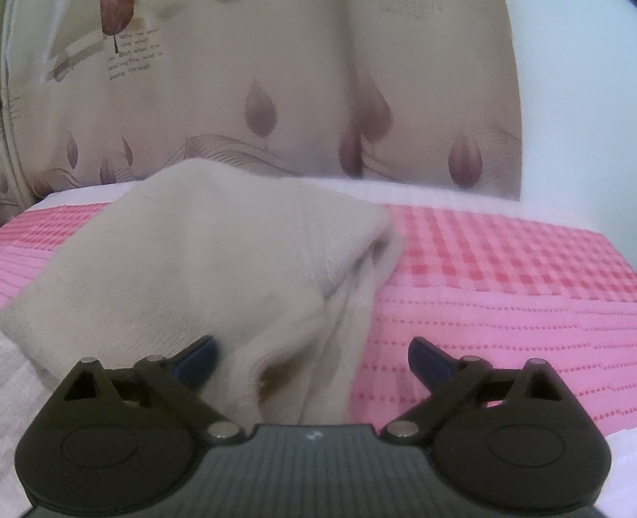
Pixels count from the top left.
Question: Give the 3D distance separating the spot at pixel 440,240 and the spot at pixel 84,381.
Answer: 27 cm.

Question: how about the spot at pixel 88,154, is it farther than 100 cm from the camera
Reply YES or NO.
Answer: NO.

Question: the depth at the spot at pixel 84,381?
Answer: 7 cm.

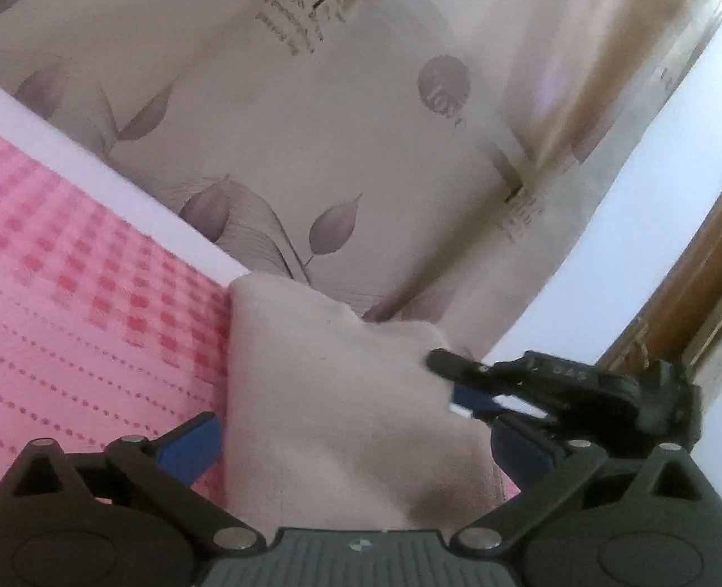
Question: Give the 3D distance separating the spot at pixel 320,52 and the spot at pixel 696,410.
Answer: 47 cm.

Question: how about the spot at pixel 320,52, is it farther than 20 cm from the camera
Reply YES or NO.
Answer: YES.

Question: the depth at the spot at pixel 112,240?
Answer: 28 cm.

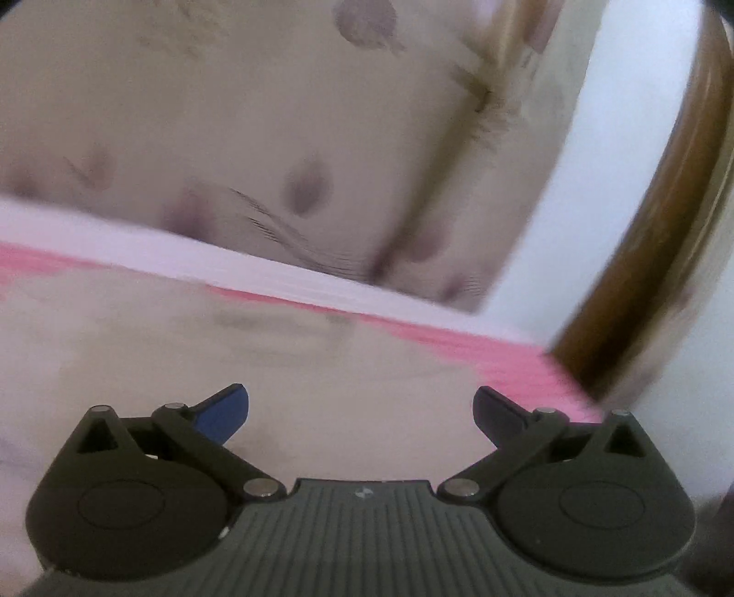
Question: Give the 3D distance separating the spot at pixel 222,254 and the spot at pixel 379,104.
Answer: 26 cm.

Question: how about the spot at pixel 332,12, is it farther than 10 cm from the camera
Reply YES or NO.
Answer: YES.

Question: the depth at the spot at pixel 386,363?
Answer: 33 cm.

